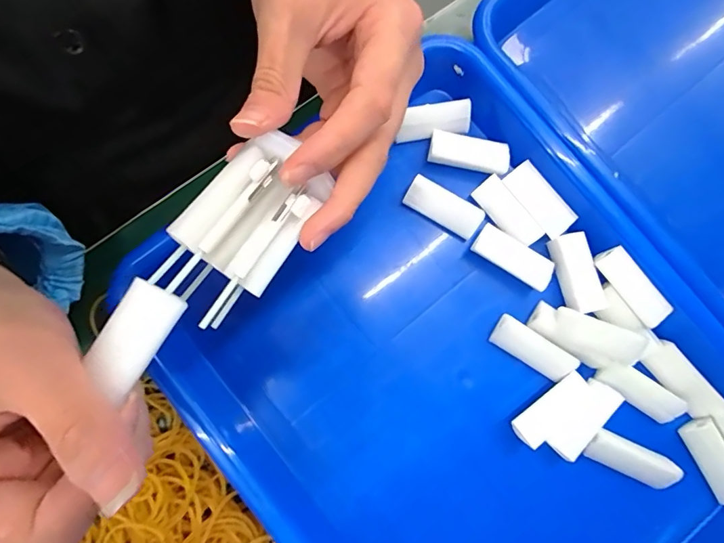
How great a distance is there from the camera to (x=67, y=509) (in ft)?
0.413

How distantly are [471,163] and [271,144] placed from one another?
0.136 metres

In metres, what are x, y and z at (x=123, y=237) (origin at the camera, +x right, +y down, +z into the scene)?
(-0.147, -0.021, 0.275)

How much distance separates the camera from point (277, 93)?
163 mm

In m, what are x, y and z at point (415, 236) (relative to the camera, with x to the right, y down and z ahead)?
(0.032, -0.021, 0.259)

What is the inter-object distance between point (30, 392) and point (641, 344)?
0.264 metres

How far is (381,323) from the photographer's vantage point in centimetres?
25.3

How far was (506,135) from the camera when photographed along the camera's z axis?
10.05 inches

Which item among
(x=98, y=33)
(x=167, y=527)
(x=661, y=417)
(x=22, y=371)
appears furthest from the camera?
(x=661, y=417)

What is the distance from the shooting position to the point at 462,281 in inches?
10.04

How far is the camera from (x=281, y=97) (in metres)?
0.164

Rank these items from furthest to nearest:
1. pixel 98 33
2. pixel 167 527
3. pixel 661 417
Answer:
pixel 661 417
pixel 167 527
pixel 98 33

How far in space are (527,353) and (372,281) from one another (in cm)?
9.6

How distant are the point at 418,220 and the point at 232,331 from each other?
0.124 m

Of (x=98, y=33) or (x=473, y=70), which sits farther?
(x=473, y=70)

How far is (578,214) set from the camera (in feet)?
0.810

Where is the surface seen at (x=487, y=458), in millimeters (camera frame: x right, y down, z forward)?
(70, 104, 243)

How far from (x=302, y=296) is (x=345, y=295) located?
2.5cm

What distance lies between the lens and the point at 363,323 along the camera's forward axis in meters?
0.253

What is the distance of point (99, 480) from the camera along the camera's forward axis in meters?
0.119

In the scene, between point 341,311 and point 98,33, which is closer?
point 98,33

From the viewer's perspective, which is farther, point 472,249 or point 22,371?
point 472,249

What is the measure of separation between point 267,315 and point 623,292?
201 mm
